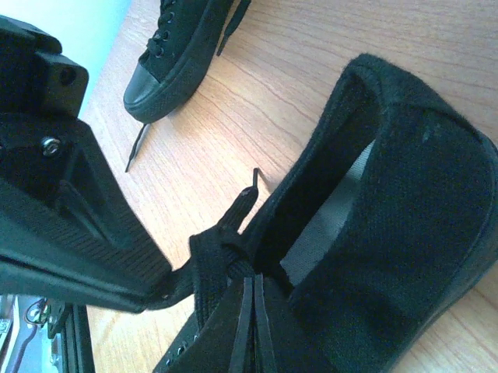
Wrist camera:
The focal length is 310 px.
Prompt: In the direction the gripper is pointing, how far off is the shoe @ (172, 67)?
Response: 22.1 cm.

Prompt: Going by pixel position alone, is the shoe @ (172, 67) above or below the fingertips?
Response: Above.

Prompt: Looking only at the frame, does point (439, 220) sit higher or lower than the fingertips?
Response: Higher.

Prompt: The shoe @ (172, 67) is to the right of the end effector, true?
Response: No.

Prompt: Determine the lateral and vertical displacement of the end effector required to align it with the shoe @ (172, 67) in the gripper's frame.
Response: Left 7.5 cm / up 4.9 cm.

